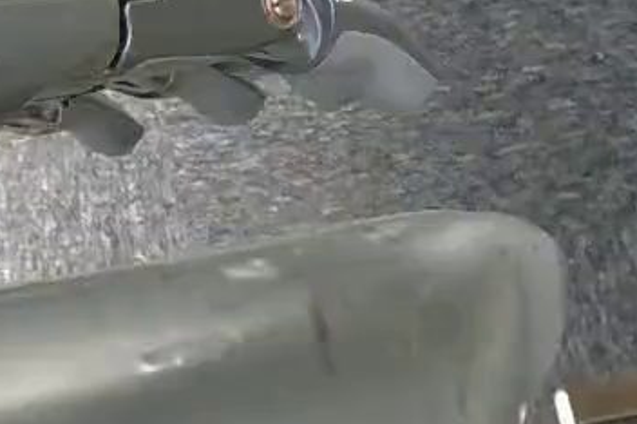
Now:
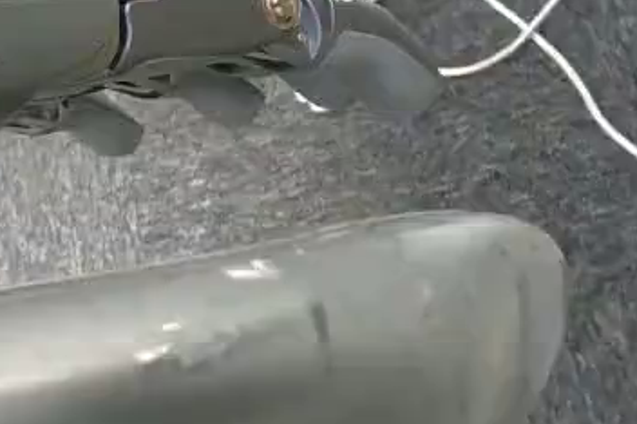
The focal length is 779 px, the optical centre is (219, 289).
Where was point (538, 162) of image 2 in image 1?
[586, 67]
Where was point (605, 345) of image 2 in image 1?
[629, 264]
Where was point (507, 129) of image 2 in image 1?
[558, 28]
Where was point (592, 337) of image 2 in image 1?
[617, 256]
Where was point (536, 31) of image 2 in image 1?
out of view
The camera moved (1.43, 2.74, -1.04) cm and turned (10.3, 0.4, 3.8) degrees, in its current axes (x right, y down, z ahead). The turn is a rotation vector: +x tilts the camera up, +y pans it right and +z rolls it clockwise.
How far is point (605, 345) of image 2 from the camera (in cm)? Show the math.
Same point in image 1: (629, 264)
Lens distortion: small
Corrected for the turn = (629, 264) rotated by (-10.3, -0.4, -3.8) degrees = (627, 377)
Shift in y = 377 - 345 = 32 px
Pixels from centre = 377 - 289 = 88 px
Depth = (focal length · move down - pixels from centre · move ahead) / shift = (779 · 2.74 - 88 · (-1.04)) / 32 = (2134.46 - (-91.52)) / 32 = 2225.98 / 32 = 69.6 cm
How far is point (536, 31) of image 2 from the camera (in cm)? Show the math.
Same point in image 1: out of view, so can't triangulate
Estimated depth ≈ 80.5 cm
